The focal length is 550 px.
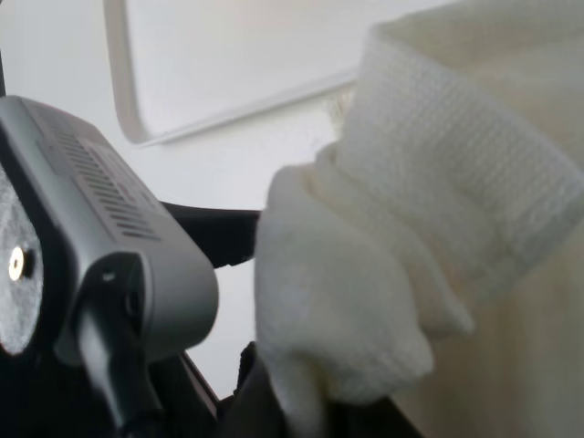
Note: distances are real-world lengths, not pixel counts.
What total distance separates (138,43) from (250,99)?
0.447ft

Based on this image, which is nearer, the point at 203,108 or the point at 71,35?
the point at 203,108

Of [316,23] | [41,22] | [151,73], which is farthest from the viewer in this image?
[41,22]

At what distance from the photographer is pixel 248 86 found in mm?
288

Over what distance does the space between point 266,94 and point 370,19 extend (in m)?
0.07

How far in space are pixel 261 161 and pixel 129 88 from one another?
0.524ft

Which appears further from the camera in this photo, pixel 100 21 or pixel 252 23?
pixel 100 21

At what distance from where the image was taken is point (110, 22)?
15.82 inches

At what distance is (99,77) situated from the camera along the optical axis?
1.424 ft

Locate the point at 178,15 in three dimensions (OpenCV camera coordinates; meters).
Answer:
(-0.069, -0.122, 0.335)

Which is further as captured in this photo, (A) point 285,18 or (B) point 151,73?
(B) point 151,73

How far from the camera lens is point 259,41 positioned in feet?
0.92

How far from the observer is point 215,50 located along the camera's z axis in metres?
0.31

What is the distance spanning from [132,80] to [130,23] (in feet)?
0.12

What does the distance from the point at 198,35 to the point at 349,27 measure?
12.0 cm

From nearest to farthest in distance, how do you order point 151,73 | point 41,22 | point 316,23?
point 316,23
point 151,73
point 41,22

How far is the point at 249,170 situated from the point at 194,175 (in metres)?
0.06

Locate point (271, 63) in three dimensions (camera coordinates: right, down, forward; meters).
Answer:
(-0.011, -0.077, 0.273)

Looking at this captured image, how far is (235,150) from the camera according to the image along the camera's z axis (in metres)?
0.30

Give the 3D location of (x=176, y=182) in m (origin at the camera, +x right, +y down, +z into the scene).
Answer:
(-0.077, -0.025, 0.363)

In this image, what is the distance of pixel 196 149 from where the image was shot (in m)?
0.34

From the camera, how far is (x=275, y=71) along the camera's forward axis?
0.889 feet

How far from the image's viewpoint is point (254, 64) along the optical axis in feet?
0.93
